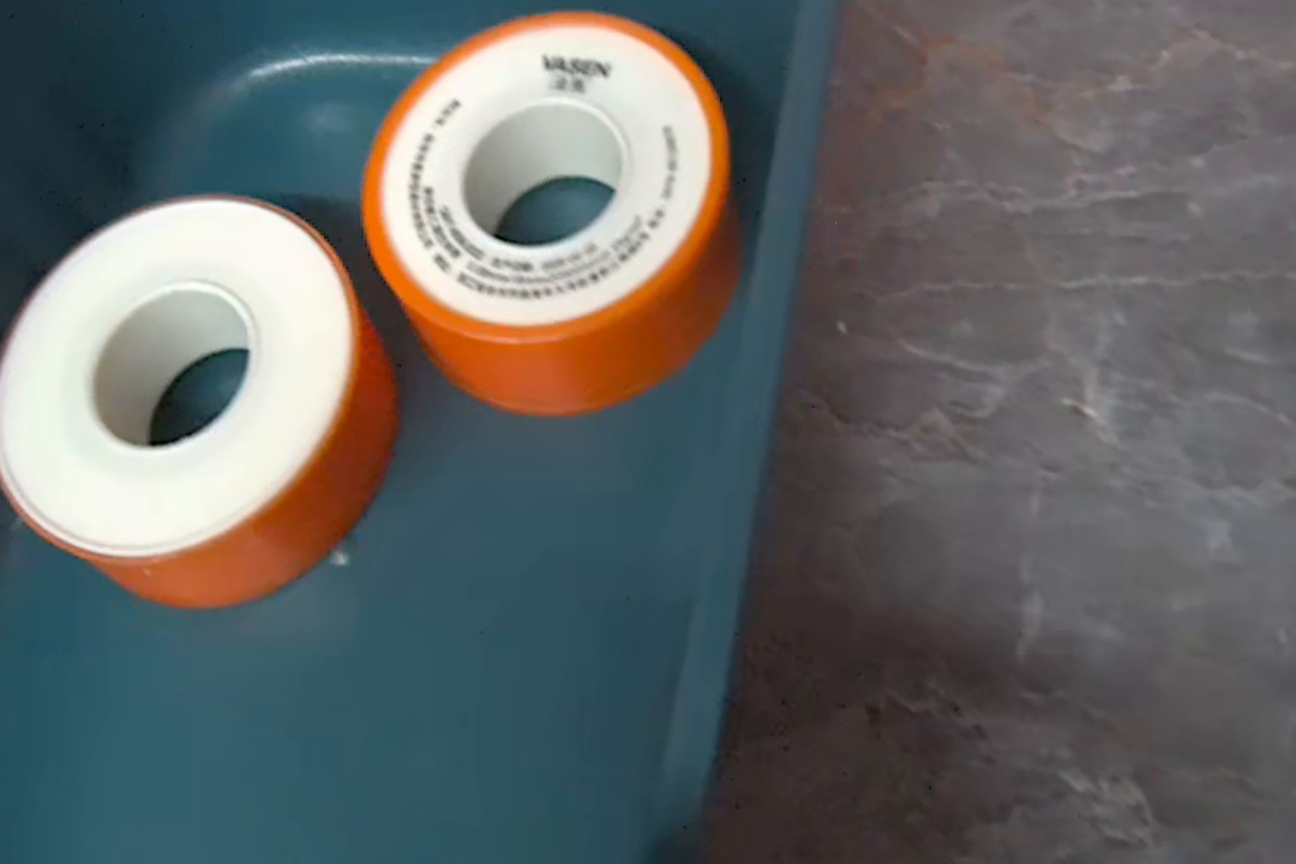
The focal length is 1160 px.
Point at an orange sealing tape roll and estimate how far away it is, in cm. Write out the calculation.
Pixel: (568, 324)
Edge pixels: (507, 25), (602, 406)
Size in pixels = sqrt((602 - 507)^2 + (406 - 25)^2) = 393 px
True size ≈ 7.4 cm
Depth = focal length * true size / size in pixels = 1160 * 7.4 / 393 = 21.8 cm
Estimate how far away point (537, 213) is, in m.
0.239
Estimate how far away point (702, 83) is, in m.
0.217
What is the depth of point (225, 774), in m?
0.207
